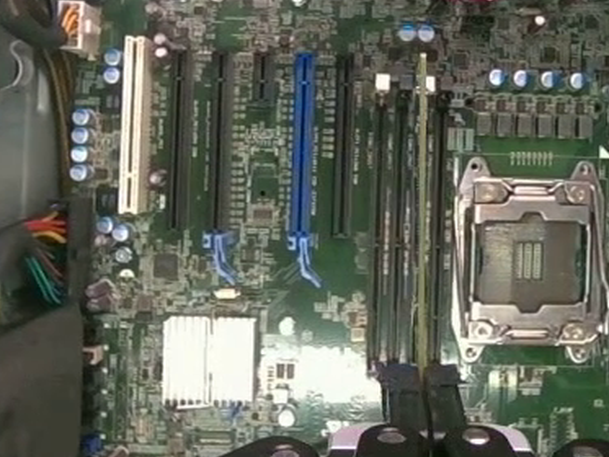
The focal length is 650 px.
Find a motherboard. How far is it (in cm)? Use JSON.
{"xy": [348, 175], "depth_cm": 32.5}
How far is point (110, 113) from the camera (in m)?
0.322
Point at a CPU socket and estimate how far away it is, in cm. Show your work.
Pixel: (529, 286)
Edges: (532, 180), (532, 345)
Apparent span = 345 - 180 = 165 px
Physical span ≈ 8.3 cm
Distance from the camera = focal length · physical span / apparent span = 650 · 8.3 / 165 = 32.7 cm
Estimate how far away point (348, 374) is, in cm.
32.4
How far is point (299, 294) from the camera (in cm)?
32.5
